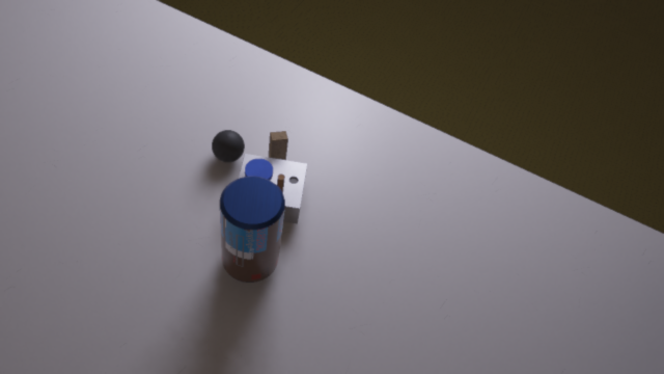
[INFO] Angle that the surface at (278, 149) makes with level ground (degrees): 90
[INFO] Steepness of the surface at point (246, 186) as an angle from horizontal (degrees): 0
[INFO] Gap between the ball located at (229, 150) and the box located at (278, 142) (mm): 31
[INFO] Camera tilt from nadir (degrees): 37
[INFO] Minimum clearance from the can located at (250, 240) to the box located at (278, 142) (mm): 106
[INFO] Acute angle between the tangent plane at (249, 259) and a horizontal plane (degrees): 90
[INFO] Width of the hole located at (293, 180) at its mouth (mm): 13
